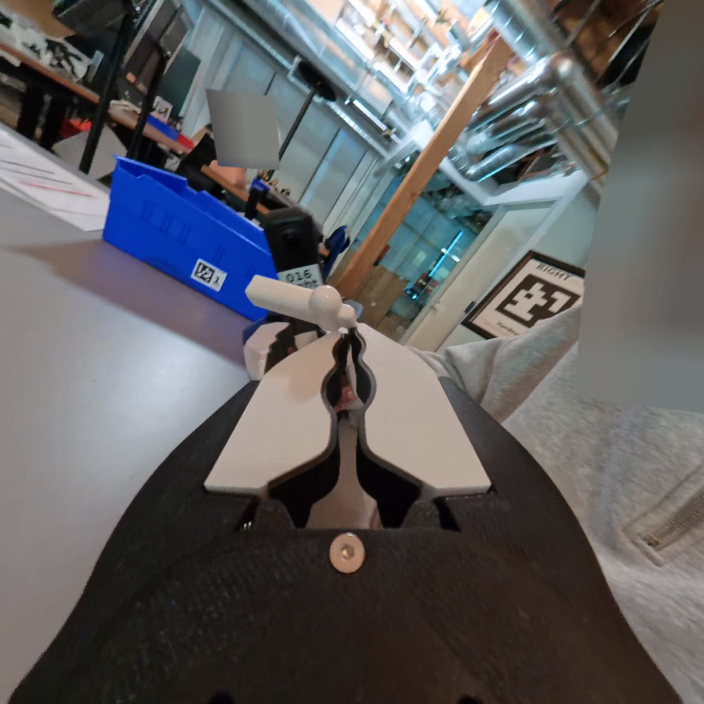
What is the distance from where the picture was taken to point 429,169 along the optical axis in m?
2.633

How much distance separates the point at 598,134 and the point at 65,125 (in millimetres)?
4379

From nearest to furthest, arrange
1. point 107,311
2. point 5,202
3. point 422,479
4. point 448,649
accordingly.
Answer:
point 448,649 < point 422,479 < point 107,311 < point 5,202

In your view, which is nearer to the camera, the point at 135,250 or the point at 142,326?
the point at 142,326

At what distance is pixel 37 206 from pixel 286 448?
498 mm

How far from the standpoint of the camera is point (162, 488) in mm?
64

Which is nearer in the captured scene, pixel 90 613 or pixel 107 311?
pixel 90 613

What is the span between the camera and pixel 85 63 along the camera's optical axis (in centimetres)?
300.9

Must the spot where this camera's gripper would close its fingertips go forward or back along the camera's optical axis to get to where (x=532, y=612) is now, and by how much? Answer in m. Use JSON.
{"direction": "back", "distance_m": 0.101}

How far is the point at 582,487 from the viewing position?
24.0 cm

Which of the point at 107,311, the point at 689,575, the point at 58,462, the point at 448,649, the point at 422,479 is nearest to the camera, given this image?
the point at 448,649

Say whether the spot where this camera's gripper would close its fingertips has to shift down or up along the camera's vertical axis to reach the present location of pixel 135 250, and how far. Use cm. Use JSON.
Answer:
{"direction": "up", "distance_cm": 12.4}

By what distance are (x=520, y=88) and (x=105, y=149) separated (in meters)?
3.172

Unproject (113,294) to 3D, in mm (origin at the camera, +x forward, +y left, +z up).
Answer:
(298, 241, 58)

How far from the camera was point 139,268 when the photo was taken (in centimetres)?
37.7

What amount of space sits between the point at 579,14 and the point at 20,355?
3.796 metres

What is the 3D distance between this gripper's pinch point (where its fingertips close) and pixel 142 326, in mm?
244

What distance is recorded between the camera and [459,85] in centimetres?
341.8

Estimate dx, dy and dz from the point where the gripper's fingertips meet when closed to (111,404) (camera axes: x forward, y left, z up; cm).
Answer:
(5.3, 15.9, -4.4)

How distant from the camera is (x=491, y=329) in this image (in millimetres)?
854

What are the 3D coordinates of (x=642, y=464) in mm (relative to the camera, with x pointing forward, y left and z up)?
(215, -212, -82)

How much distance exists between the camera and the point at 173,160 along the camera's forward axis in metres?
3.354

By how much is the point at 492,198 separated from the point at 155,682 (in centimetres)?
483.7

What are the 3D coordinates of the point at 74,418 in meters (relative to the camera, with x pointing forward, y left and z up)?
(0.176, 0.165, -0.039)

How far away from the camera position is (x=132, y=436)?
187 mm

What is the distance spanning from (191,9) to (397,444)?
315.41 inches
